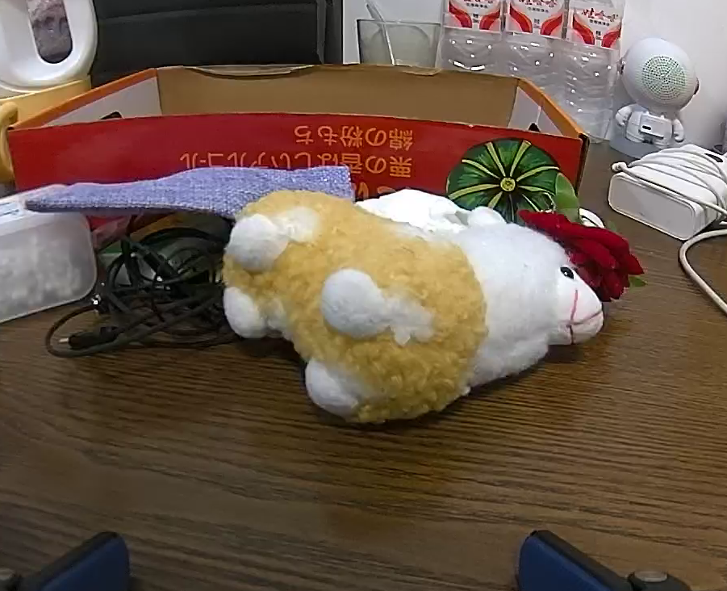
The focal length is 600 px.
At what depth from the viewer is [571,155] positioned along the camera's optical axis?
0.291 m

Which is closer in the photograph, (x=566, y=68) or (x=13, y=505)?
(x=13, y=505)

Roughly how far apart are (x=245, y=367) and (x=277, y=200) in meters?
0.065

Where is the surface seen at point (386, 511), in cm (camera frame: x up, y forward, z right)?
(-6.3, 16.8, 0.7)

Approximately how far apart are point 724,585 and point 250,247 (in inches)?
7.47

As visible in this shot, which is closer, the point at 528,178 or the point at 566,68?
the point at 528,178

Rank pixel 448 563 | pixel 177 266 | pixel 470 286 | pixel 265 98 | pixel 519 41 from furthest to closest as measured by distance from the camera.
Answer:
1. pixel 519 41
2. pixel 265 98
3. pixel 177 266
4. pixel 470 286
5. pixel 448 563

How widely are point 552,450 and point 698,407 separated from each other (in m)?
0.078

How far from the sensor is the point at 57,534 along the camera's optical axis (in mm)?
151

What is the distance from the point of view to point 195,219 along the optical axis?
26.5 centimetres

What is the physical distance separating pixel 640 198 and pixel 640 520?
29.0 centimetres

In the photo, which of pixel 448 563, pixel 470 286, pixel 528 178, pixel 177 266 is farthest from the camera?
pixel 528 178

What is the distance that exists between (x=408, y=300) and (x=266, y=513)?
7.4 cm

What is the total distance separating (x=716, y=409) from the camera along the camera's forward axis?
0.217 metres

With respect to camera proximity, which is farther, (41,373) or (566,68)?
(566,68)

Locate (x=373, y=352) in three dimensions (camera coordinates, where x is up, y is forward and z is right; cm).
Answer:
(-1.6, 17.1, 0.3)

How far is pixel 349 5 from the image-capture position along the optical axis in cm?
63.6

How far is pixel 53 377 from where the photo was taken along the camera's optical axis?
218mm

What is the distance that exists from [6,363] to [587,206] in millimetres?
382

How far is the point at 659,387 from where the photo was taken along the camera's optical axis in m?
0.228

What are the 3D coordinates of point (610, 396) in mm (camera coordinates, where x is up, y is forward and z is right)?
(-37, 221, 98)

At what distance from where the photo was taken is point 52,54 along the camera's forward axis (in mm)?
482

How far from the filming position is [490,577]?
0.485 ft
